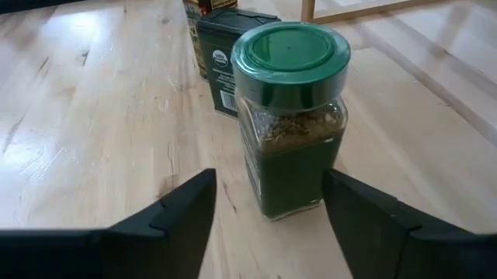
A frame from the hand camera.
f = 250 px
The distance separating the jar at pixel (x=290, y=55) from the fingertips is 52 millimeters.
